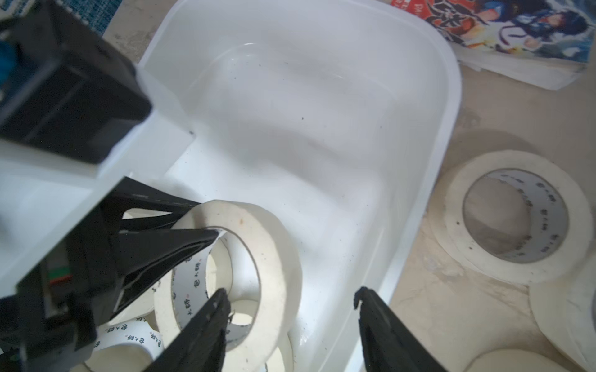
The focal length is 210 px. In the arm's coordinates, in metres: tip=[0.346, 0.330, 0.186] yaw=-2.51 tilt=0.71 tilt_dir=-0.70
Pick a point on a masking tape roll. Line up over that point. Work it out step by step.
Masking tape roll: pixel (241, 219)
Where the gripper would land: (321, 260)
Gap right in the image: about -0.043 m
Gap up in the image: about 0.038 m
Image right, in the arm's axes = (cos(yaw), sin(yaw)) = (cos(-2.51), sin(-2.51)) = (-0.807, -0.590)
Image up, in the arm's axes = (-sin(yaw), cos(yaw)) = (0.590, -0.807)
Move = gap right * image right + gap up * image up = -0.043 * (-0.807, -0.590) + 0.038 * (0.590, -0.807) = (0.057, -0.005) m
Target = tip + move = (0.346, 0.330) + (0.057, -0.005) = (0.403, 0.325) m
Length of the move = sqrt(0.057^2 + (-0.005)^2) = 0.057 m
Lined up already (within 0.02 m)? 0.057 >= 0.02, so no
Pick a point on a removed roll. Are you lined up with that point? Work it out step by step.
Removed roll: pixel (507, 359)
Where the gripper would land: (321, 260)
Gap right in the image: about 0.182 m
Gap up in the image: about -0.082 m
Image right, in the arm's axes = (cos(yaw), sin(yaw)) = (cos(-2.51), sin(-2.51)) = (-0.807, -0.590)
Image up, in the arm's axes = (-sin(yaw), cos(yaw)) = (0.590, -0.807)
Move = gap right * image right + gap up * image up = 0.182 * (-0.807, -0.590) + (-0.082) * (0.590, -0.807) = (-0.195, -0.041) m
Target = tip + move = (0.346, 0.330) + (-0.195, -0.041) = (0.151, 0.289) m
Length of the move = sqrt((-0.195)^2 + (-0.041)^2) = 0.199 m
Lined up (within 0.02 m)? 0.199 >= 0.02, so no
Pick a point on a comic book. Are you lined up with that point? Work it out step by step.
Comic book: pixel (514, 26)
Where the gripper would land: (321, 260)
Gap right in the image: about 0.219 m
Gap up in the image: about 0.241 m
Image right, in the arm's axes = (cos(yaw), sin(yaw)) = (cos(-2.51), sin(-2.51)) = (-0.807, -0.590)
Image up, in the arm's axes = (-sin(yaw), cos(yaw)) = (0.590, -0.807)
Move = gap right * image right + gap up * image up = 0.219 * (-0.807, -0.590) + 0.241 * (0.590, -0.807) = (-0.035, -0.324) m
Target = tip + move = (0.346, 0.330) + (-0.035, -0.324) = (0.311, 0.006) m
Length of the move = sqrt((-0.035)^2 + (-0.324)^2) = 0.326 m
Lined up (within 0.02 m)? 0.326 >= 0.02, so no
